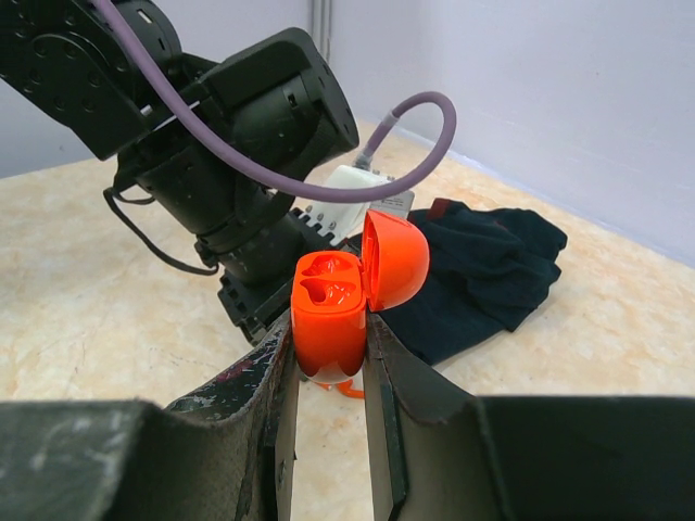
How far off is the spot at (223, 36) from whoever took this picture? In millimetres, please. ~768mm
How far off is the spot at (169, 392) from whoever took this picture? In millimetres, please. ~345mm
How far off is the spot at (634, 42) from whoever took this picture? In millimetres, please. ~513mm
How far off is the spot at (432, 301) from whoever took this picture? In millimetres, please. ~405mm
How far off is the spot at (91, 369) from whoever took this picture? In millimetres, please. ~356mm
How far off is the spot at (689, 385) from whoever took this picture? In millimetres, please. ~389mm
